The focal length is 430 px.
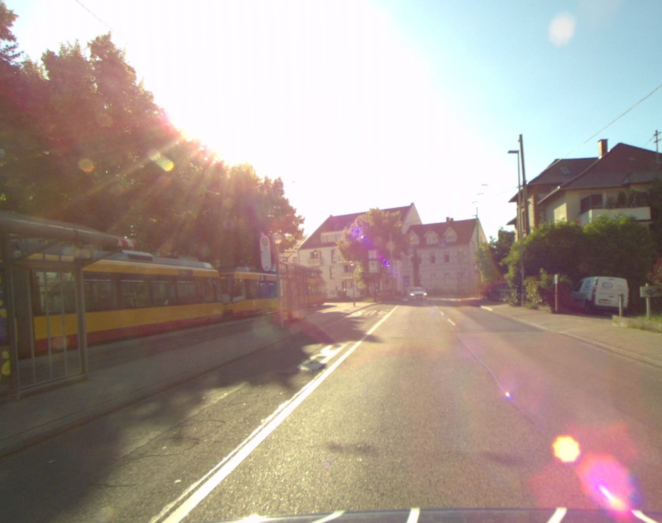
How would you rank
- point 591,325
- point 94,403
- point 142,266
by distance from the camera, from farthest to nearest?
point 142,266, point 591,325, point 94,403

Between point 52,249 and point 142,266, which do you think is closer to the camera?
point 52,249

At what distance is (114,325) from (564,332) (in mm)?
14973

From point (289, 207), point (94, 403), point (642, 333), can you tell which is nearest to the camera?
point (94, 403)

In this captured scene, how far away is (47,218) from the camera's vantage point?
22.9 meters

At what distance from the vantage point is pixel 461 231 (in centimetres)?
7279

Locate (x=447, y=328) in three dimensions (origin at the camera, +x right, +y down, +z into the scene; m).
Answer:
(4.38, 2.48, 15.36)

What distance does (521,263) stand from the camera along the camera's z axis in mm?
22080

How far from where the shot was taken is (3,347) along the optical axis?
7.07 m

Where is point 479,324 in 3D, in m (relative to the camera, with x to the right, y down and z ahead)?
(5.97, 2.50, 16.24)

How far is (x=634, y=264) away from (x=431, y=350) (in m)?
16.1

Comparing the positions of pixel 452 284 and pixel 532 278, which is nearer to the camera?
pixel 532 278

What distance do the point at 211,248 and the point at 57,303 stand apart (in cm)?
2744

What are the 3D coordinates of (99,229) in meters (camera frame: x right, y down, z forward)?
(-10.47, -1.37, 23.14)

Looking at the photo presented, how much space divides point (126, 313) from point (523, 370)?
14.3 meters

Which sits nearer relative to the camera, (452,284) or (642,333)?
(642,333)

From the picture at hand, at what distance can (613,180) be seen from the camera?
25.5m

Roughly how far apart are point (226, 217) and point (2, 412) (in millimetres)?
25177

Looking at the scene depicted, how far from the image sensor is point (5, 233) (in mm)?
6121

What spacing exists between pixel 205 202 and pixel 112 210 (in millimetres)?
7504

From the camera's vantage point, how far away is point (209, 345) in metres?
14.3

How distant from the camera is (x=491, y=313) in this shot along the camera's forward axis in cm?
2208

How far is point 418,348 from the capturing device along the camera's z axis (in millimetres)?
11059
